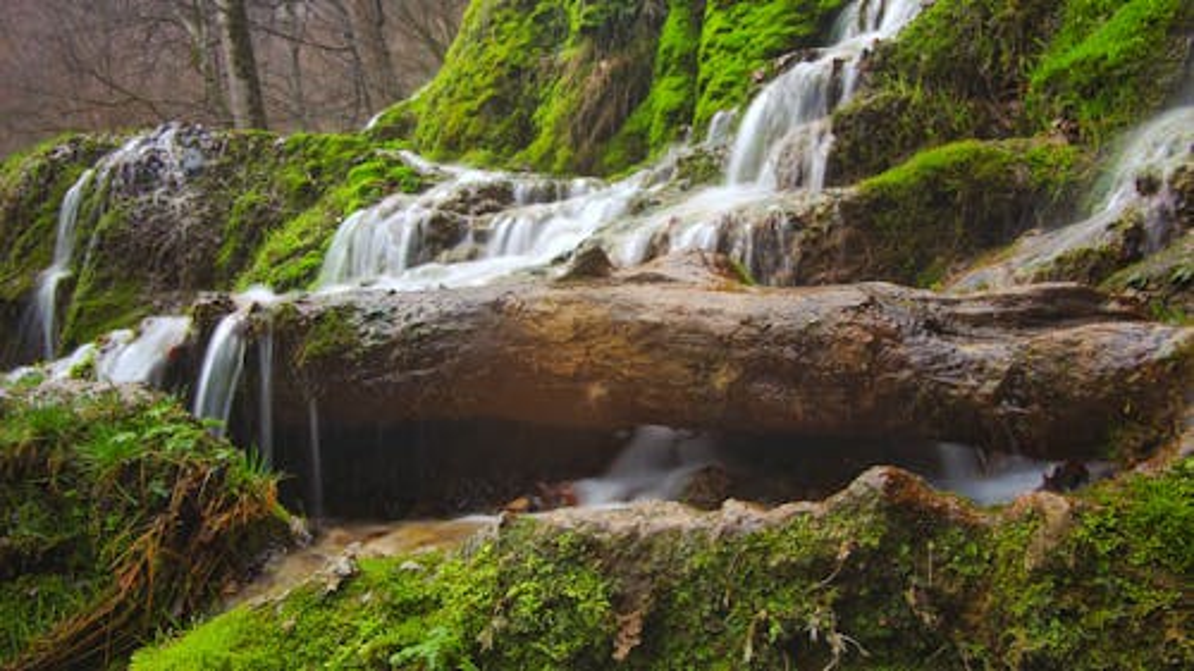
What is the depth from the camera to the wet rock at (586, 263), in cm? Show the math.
Edges: (563, 271), (614, 268)
Actual span across the view ≈ 26.1 cm
Span in pixels = √((614 − 563)² + (271 − 268)²) = 51 px
Focal length ≈ 790 px
Depth = focal length × actual span ÷ span in pixels = 790 × 26.1 ÷ 51 = 404.3 cm
